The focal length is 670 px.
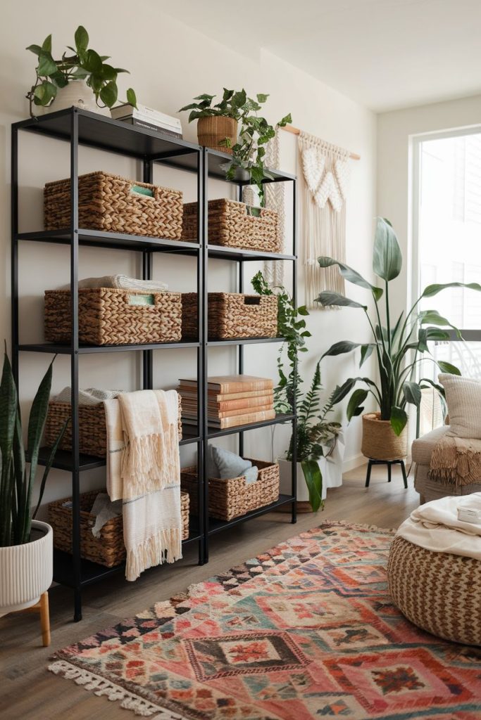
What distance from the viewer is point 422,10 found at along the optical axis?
3.31m

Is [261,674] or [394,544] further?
[394,544]

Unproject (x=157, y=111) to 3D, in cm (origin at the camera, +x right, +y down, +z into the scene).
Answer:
(-35, -105, 283)

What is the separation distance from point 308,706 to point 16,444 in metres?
1.23

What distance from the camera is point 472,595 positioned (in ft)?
7.00

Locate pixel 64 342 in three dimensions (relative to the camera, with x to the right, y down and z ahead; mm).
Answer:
(-686, -67, 2623)

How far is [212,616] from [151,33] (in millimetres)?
2543

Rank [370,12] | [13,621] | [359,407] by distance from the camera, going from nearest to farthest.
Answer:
[13,621] → [370,12] → [359,407]

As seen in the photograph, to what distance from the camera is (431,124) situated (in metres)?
4.80

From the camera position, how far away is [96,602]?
256 cm

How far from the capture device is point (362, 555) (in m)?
3.04

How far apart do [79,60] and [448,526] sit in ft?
6.93

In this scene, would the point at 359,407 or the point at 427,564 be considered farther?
the point at 359,407

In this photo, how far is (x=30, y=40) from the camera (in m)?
2.56

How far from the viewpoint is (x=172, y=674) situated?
2.04m

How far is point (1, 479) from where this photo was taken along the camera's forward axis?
2.27 m

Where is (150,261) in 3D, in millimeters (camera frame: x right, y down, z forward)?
(-415, -456, 3100)

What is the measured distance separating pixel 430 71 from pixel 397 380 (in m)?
1.94

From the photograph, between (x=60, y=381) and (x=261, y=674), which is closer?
(x=261, y=674)

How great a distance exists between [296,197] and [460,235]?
186cm

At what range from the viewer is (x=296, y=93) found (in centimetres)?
411

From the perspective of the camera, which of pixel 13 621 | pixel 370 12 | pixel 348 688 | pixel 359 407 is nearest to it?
pixel 348 688

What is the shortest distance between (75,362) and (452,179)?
358 centimetres
